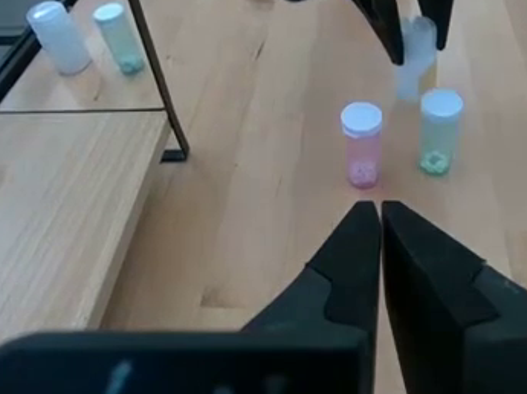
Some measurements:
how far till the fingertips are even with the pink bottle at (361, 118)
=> 20.5 centimetres
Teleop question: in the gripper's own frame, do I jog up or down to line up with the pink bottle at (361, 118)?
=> down
